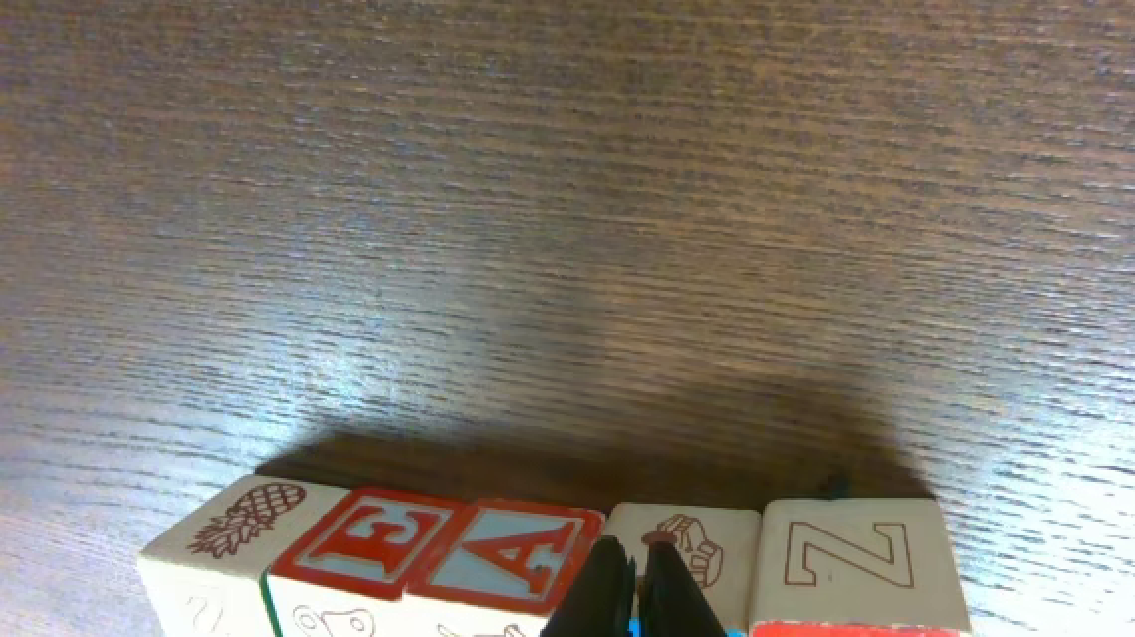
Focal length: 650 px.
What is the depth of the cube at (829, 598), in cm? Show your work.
Actual span ~ 2.9 cm
Endpoints: (753, 598), (962, 598)
Span in the image = 962 - 753 = 209 px
Depth = focal length * actual span / span in the image = 650 * 2.9 / 209 = 9.0 cm
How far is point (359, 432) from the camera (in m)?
0.14
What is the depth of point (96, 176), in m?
0.13
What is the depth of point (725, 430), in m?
0.12
